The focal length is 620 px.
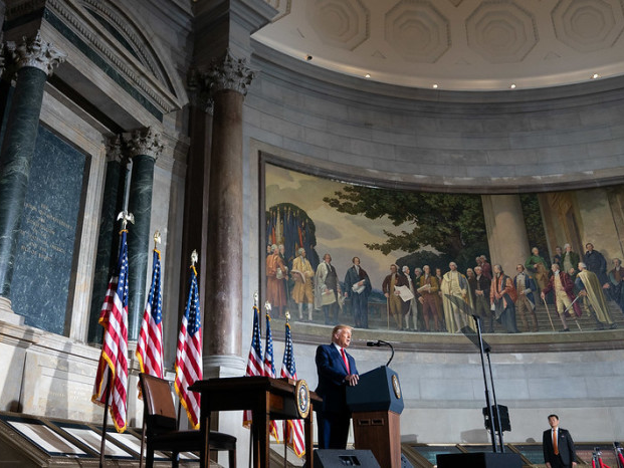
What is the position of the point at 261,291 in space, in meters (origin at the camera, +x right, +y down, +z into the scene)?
(-0.91, 1.05, 11.33)

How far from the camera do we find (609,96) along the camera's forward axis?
14.8m

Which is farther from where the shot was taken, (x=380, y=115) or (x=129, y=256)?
(x=380, y=115)

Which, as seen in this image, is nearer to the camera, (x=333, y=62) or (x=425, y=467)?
(x=425, y=467)

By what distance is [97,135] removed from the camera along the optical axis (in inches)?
398

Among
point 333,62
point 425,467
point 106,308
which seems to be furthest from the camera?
point 333,62

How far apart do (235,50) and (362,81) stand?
12.4 feet

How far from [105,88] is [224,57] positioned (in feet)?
9.52

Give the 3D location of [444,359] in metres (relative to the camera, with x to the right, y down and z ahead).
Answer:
(2.67, 2.52, 12.50)

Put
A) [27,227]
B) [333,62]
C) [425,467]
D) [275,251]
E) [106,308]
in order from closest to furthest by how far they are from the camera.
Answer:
[106,308]
[27,227]
[425,467]
[275,251]
[333,62]

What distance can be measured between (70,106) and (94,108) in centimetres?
38

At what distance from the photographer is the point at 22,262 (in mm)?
8146

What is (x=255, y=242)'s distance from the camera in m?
11.7

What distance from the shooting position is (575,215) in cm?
1390

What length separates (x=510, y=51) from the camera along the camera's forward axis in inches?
621

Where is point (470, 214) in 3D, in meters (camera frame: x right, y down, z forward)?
(3.59, -0.44, 14.01)

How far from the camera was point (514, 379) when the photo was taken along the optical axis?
40.6 ft

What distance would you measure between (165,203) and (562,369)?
835 centimetres

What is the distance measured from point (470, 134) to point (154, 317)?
10.2 metres

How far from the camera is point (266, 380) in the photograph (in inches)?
190

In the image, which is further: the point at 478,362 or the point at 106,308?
the point at 478,362

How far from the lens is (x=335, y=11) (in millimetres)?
14822

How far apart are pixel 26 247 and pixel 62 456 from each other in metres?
3.80
